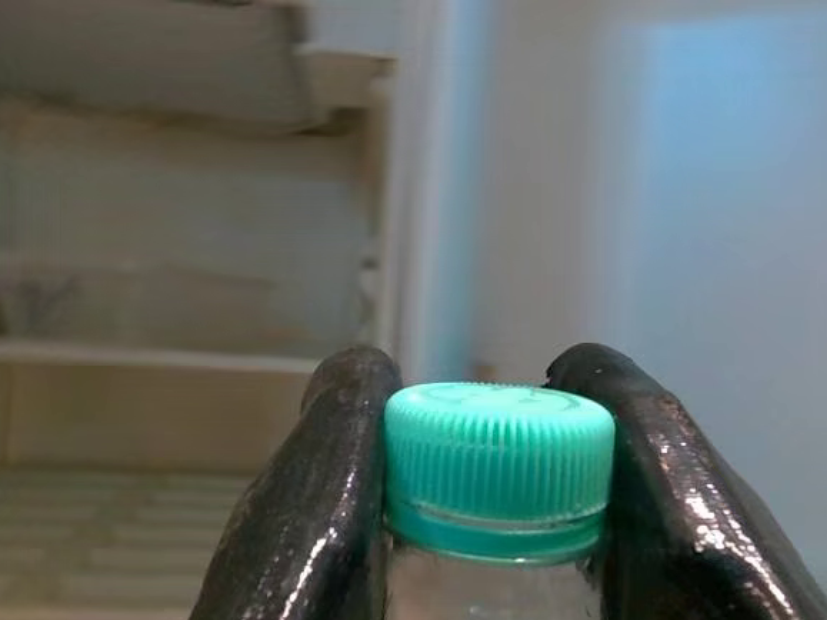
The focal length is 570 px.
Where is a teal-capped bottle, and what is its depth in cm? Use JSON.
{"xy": [497, 489], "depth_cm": 6.4}
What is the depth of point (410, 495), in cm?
6.8
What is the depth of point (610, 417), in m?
0.071
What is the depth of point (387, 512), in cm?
7.0
